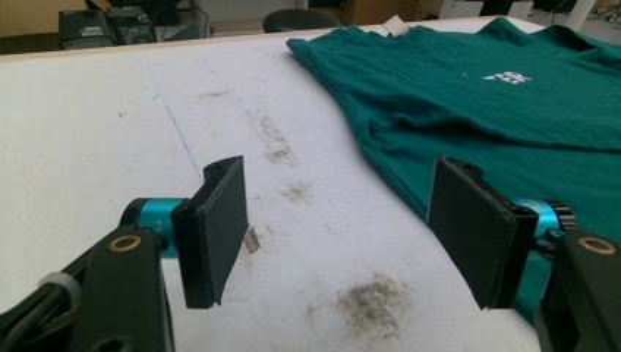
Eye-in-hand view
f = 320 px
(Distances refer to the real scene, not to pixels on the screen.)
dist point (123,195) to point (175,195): 2.7 cm
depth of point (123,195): 17.0 cm
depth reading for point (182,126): 22.6 cm
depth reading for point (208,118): 23.8 cm
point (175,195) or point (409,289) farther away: Point (175,195)
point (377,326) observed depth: 12.7 cm
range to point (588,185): 20.5 cm
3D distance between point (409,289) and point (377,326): 2.4 cm
